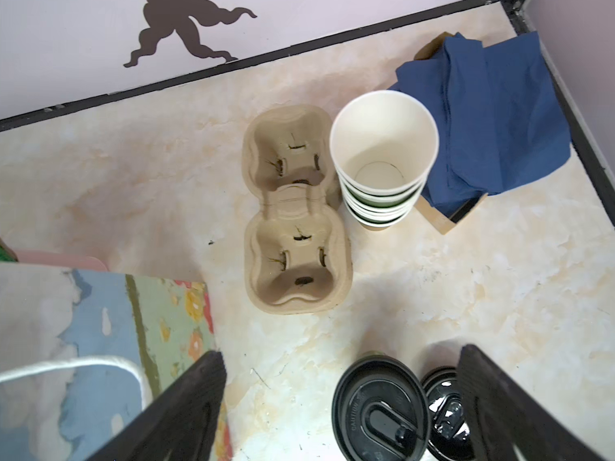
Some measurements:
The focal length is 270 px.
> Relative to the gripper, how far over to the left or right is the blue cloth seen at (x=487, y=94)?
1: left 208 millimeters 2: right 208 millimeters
2
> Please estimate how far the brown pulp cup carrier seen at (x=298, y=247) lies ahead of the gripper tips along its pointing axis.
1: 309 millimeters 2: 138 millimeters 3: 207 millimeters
3
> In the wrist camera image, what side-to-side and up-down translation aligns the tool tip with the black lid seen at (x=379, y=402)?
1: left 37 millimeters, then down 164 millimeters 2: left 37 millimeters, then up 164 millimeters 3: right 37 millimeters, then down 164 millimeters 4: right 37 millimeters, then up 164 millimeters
3
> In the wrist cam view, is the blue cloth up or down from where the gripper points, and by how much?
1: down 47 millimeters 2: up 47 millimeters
2
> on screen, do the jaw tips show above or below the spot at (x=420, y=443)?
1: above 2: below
1
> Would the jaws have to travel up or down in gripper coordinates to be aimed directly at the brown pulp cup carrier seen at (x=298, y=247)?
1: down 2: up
1
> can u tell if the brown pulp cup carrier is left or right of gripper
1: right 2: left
2
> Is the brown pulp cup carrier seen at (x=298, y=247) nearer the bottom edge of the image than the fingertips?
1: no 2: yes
1
